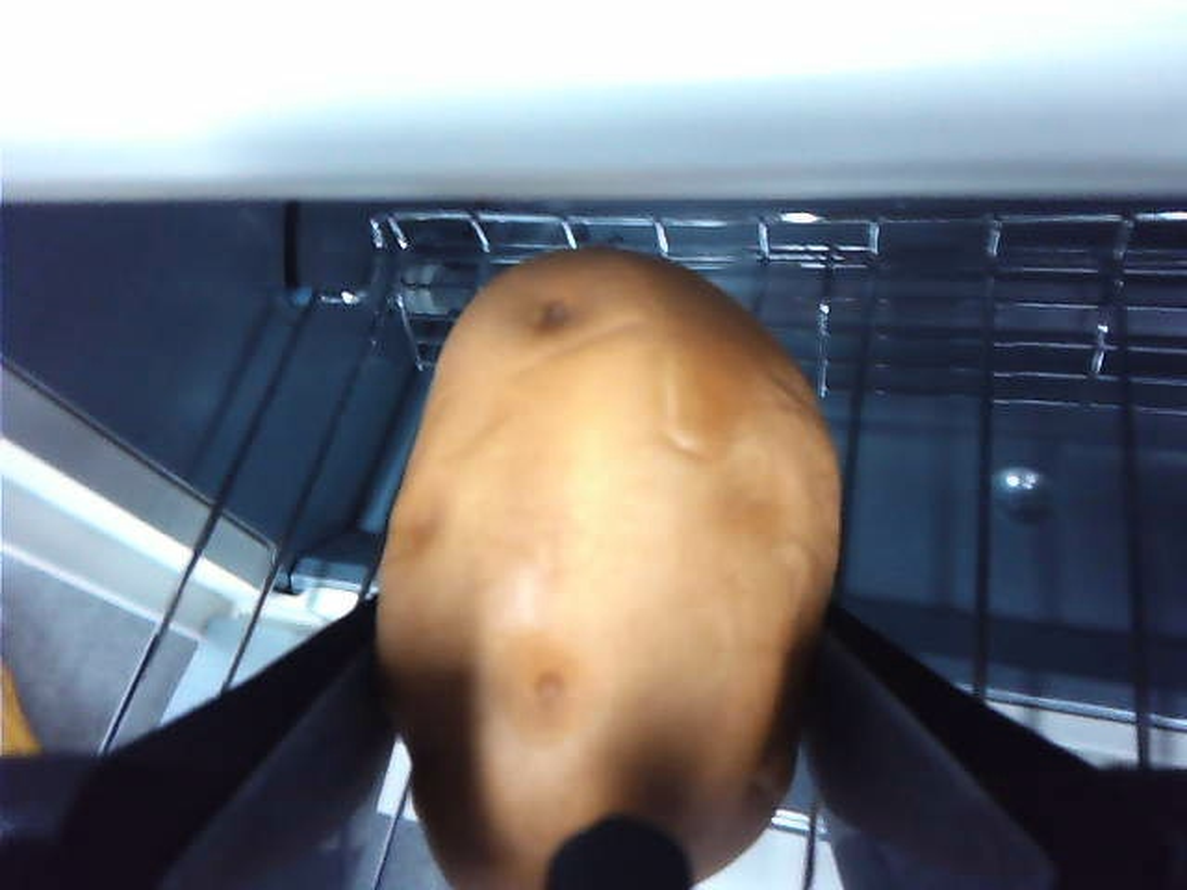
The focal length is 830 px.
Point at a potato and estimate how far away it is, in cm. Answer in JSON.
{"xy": [605, 559], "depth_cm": 8.3}
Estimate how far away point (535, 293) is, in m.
0.10
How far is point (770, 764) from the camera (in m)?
0.10
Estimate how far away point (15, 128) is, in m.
0.07
